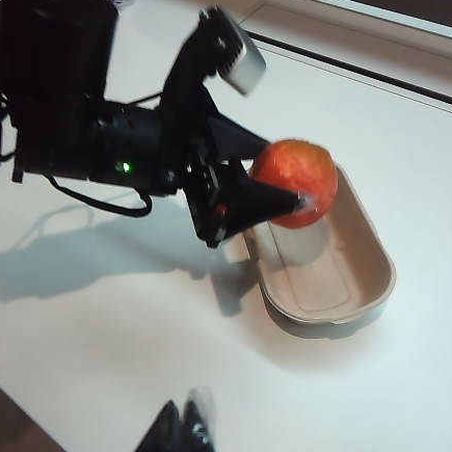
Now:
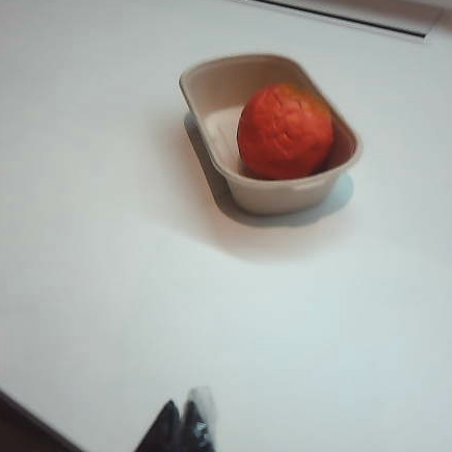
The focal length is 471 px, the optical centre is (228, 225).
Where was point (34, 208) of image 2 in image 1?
[116, 305]
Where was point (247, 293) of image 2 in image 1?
[289, 407]
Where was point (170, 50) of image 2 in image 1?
hidden
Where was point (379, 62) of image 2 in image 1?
[426, 143]
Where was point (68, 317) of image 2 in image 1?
[146, 419]
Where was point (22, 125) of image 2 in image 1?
[101, 212]
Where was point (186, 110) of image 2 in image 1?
hidden
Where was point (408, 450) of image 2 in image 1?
out of view
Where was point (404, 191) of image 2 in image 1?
[434, 304]
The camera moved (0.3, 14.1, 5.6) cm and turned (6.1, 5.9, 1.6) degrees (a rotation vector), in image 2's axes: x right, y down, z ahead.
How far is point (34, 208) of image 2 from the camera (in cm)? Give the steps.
Match in image 1: (116, 305)
Lens distortion: small
Corrected for the turn = (116, 305) rotated by (-6.1, -5.9, -1.6) degrees = (63, 365)
Disparity in y = 365 - 208 = 157 px
Pixels from centre = 365 - 225 = 140 px
Depth = (focal length * move down - pixels from centre * move ahead) / disparity = (471 * 14.1 - 140 * 5.6) / 157 = (6641.1 - 784) / 157 = 5857.1 / 157 = 37.3 cm
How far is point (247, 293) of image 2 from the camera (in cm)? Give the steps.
Match in image 1: (289, 407)
Lens distortion: small
Corrected for the turn = (289, 407) rotated by (-6.1, -5.9, -1.6) degrees = (248, 464)
Disparity in y = 464 - 293 = 171 px
Pixels from centre = 464 - 225 = 239 px
Depth = (focal length * move down - pixels from centre * move ahead) / disparity = (471 * 14.1 - 239 * 5.6) / 171 = (6641.1 - 1338.4) / 171 = 5302.7 / 171 = 31.0 cm
